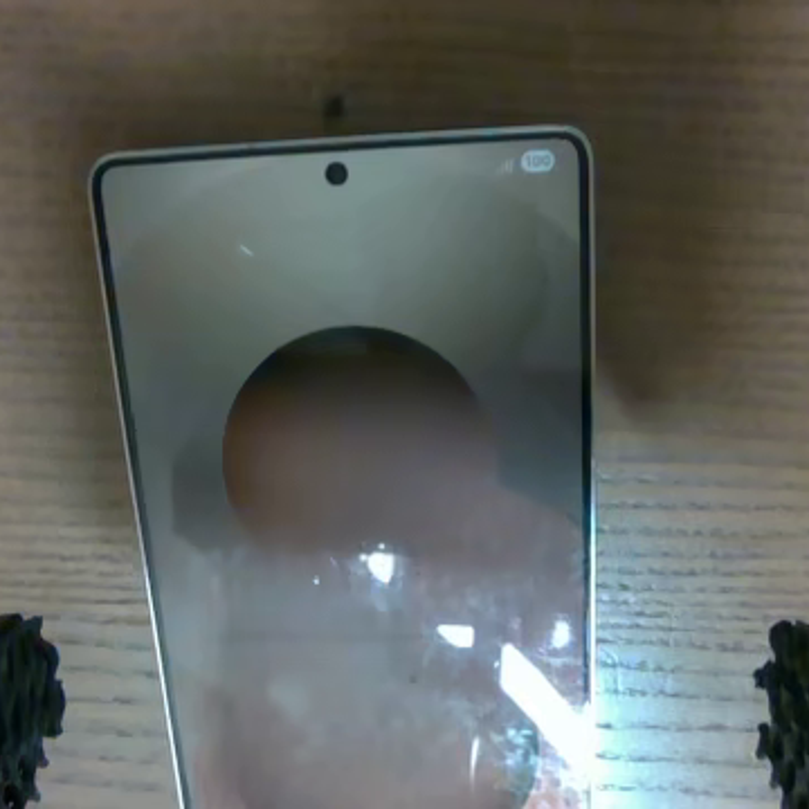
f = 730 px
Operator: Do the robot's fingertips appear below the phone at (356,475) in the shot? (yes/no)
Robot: Yes.
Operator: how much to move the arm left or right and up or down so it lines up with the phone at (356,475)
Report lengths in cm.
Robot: The horizontal and vertical correction to target the phone at (356,475) is 1.1cm to the left and 0.8cm up.
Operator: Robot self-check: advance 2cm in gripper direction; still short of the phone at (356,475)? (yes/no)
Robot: Yes.
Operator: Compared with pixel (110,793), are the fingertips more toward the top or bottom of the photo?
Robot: The fingertips are closer to the top edge than pixel (110,793).
